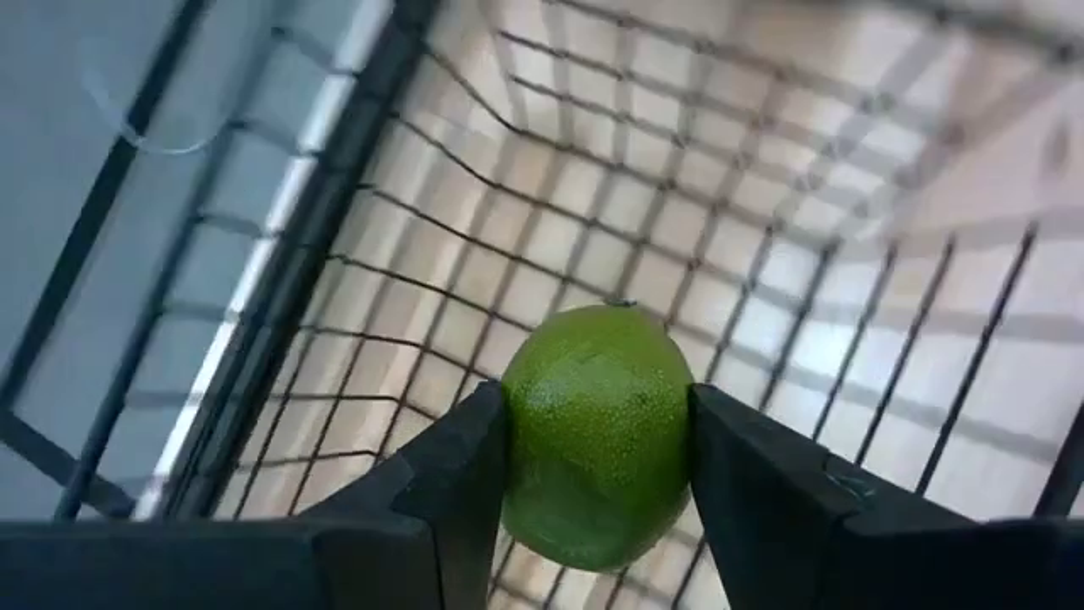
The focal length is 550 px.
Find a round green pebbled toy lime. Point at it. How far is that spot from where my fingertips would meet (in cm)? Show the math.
Where the fingertips would meet: pixel (597, 406), depth ≈ 11.0 cm
Round green pebbled toy lime: pixel (593, 432), depth ≈ 9.6 cm
Forward = object depth - fingertip depth = 9.6 - 11.0 = -1.4 cm
Right of the fingertips ≈ -0.2 cm
Down from the fingertips ≈ 0.2 cm
Total distance = sqrt(forward^2 + right^2 + down^2) = sqrt((-1.4)^2 + (-0.2)^2 + 0.2^2) = 1.4 cm
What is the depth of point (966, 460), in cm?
22.2
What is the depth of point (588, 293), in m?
0.25
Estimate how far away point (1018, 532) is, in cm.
3.9
